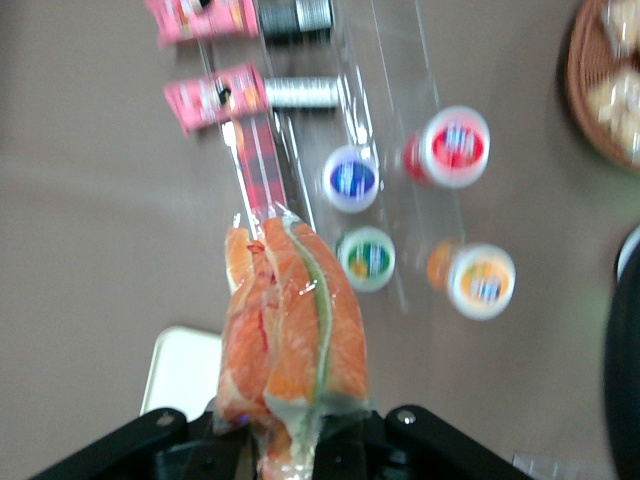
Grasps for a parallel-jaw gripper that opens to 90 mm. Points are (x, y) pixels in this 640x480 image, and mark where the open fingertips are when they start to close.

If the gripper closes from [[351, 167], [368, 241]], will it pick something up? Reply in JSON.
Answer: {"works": false, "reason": "finger_hits_object"}

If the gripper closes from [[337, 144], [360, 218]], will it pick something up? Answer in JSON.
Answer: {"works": true}

